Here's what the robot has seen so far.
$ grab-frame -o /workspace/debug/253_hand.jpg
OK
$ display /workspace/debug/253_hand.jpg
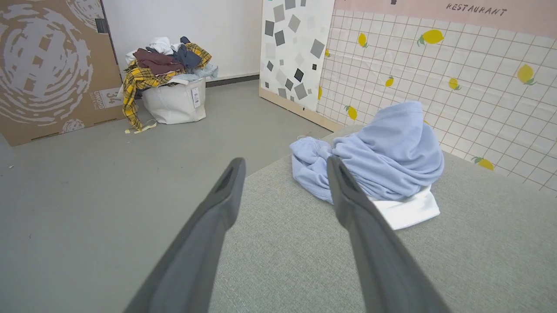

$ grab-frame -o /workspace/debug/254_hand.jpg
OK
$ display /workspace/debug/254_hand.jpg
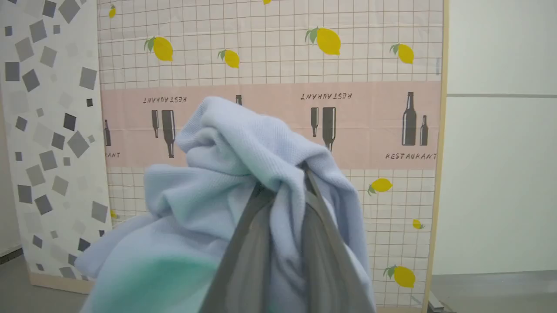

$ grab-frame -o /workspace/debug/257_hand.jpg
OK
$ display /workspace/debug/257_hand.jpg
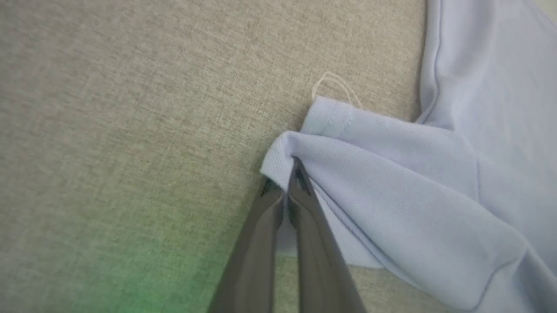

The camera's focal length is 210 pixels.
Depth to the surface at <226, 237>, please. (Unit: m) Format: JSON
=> {"estimate_m": 0.086}
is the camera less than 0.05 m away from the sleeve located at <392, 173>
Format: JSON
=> {"estimate": false}
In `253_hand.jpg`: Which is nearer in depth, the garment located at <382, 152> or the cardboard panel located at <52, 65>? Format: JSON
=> {"estimate": "garment"}
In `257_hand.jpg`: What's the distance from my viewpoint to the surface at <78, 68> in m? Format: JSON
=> {"estimate_m": 0.078}
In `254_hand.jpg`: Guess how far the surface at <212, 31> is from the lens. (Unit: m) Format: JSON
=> {"estimate_m": 0.728}
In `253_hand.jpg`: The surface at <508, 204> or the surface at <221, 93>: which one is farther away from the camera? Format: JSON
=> {"estimate": "surface at <221, 93>"}
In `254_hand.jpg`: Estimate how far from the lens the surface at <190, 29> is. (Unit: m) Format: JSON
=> {"estimate_m": 0.733}
